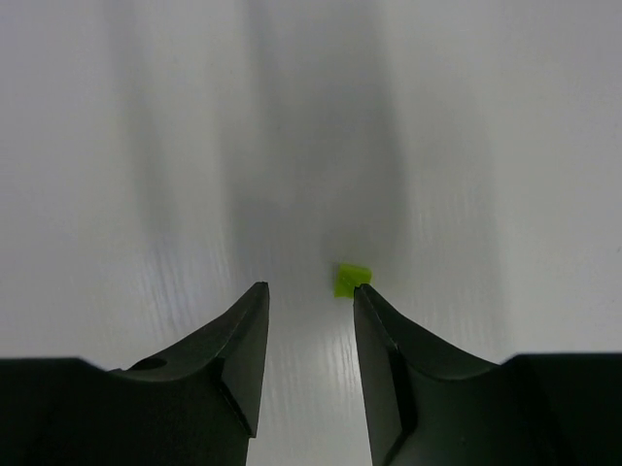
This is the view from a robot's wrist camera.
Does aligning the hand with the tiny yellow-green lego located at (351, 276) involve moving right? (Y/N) Y.
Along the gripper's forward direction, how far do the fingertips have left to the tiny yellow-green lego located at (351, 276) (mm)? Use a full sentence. The along-axis distance from the fingertips to the tiny yellow-green lego located at (351, 276) works out to 30 mm.
